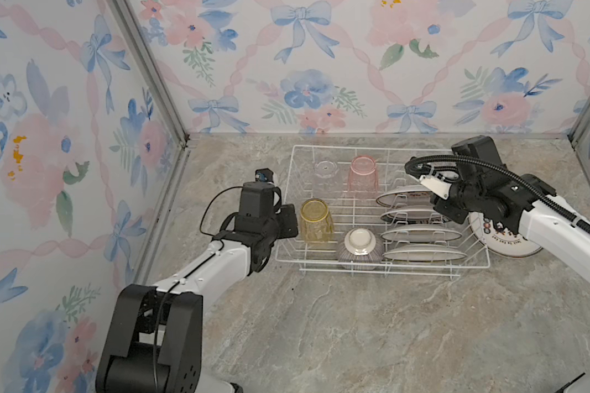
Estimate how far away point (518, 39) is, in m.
1.026
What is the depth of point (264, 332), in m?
0.871
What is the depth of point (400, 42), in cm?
103.2
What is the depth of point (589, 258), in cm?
50.2
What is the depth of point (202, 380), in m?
0.556
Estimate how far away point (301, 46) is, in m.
1.046
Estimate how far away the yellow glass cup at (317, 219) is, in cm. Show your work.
Edge pixels: (317, 196), (317, 242)
Physical size ≈ 10.4 cm
Apparent size = 242 − 196 = 46 px
Focal length ≈ 410 px
Distance from the camera = focal length × physical size ÷ apparent size = 410 × 10.4 ÷ 46 = 92.7 cm
